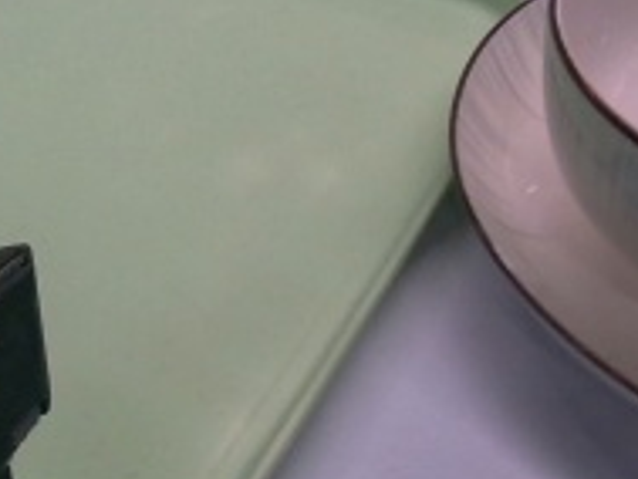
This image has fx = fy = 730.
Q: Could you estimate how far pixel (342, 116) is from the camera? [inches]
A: 9.4
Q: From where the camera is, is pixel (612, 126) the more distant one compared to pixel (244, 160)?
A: Nope.
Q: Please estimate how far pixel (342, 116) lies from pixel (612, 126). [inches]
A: 4.7
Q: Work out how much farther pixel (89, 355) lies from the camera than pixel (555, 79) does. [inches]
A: 1.7
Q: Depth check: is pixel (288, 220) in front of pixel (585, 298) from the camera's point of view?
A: Nope.
